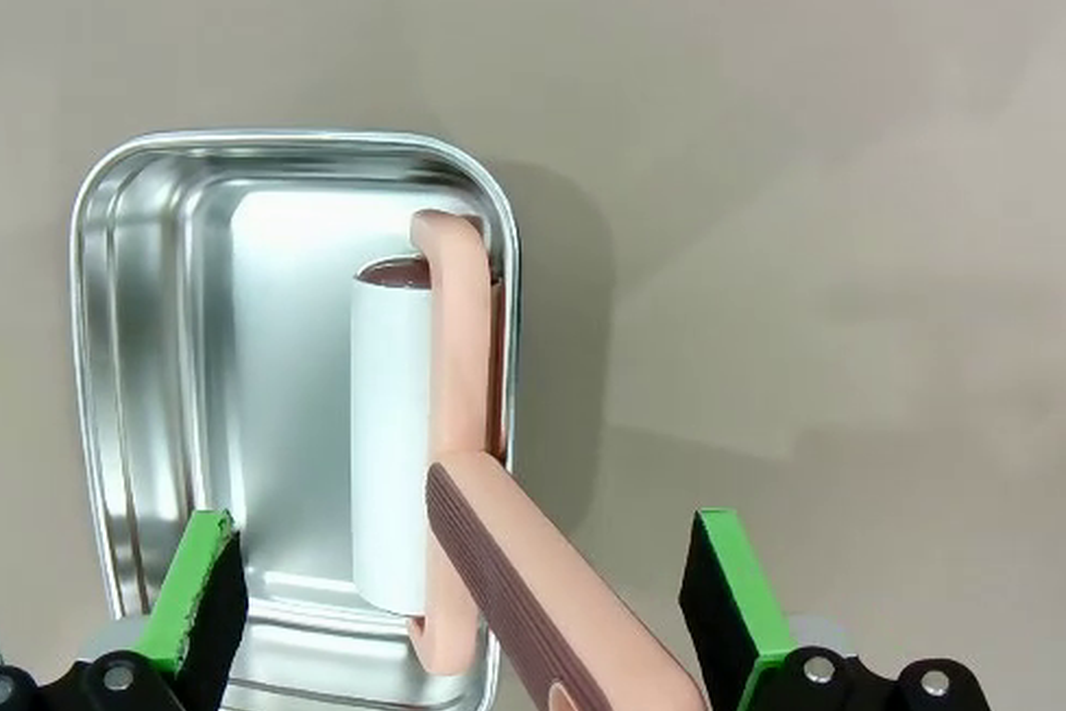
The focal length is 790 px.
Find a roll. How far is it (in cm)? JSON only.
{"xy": [391, 310], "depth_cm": 19.9}
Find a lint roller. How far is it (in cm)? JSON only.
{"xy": [622, 709], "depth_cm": 10.6}
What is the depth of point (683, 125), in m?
0.234
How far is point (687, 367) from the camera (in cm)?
24.9
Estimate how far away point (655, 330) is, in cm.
24.8
